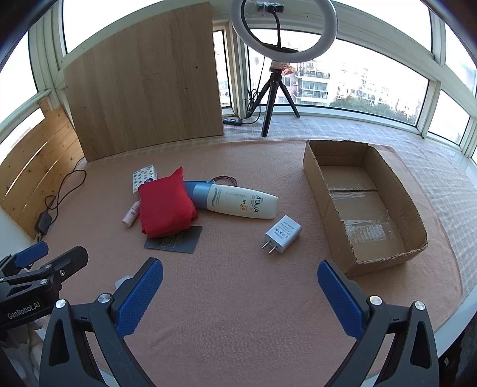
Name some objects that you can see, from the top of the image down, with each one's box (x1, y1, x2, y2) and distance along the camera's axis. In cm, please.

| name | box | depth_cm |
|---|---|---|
| black tripod | [246, 69, 300, 138] | 41.8 |
| cardboard box | [303, 140, 428, 277] | 26.8 |
| white patterned box | [133, 166, 157, 199] | 36.5 |
| red fabric pouch | [139, 167, 197, 238] | 28.3 |
| sunscreen bottle | [187, 182, 278, 219] | 29.9 |
| small pink tube | [122, 201, 140, 227] | 30.7 |
| white power adapter | [262, 215, 302, 254] | 25.5 |
| dark gray card | [144, 226, 202, 253] | 28.7 |

